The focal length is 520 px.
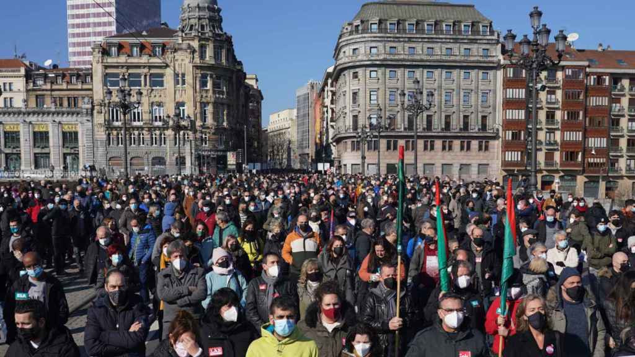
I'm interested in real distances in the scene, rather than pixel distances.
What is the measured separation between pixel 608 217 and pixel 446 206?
3712mm

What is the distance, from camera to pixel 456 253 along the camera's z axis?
6.38 meters

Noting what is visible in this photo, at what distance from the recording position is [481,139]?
218ft

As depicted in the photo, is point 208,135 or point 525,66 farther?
point 208,135

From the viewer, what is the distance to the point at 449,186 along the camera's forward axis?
2145cm

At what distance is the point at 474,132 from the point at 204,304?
6381 centimetres

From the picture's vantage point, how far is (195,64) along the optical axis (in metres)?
64.2

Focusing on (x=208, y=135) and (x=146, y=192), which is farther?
(x=208, y=135)

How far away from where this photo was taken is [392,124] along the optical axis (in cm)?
6625

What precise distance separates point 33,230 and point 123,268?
21.3ft

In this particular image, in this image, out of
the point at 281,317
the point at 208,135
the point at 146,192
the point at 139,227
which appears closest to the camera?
the point at 281,317

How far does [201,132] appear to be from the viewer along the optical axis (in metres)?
65.0

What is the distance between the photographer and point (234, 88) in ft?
228

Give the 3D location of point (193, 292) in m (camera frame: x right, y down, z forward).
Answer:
(-1.43, 1.31, 5.93)

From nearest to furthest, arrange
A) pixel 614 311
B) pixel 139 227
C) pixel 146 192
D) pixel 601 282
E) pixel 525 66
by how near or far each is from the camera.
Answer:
pixel 614 311, pixel 601 282, pixel 139 227, pixel 146 192, pixel 525 66

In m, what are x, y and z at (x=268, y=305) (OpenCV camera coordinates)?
(-0.54, 1.40, 5.66)

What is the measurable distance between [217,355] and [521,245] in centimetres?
667

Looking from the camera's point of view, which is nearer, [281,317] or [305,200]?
[281,317]

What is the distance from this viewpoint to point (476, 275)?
5773 mm

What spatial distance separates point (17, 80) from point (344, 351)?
8626 cm

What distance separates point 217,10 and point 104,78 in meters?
16.9

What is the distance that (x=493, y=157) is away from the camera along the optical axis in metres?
66.9

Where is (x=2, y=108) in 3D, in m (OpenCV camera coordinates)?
(-41.10, -9.11, 67.50)
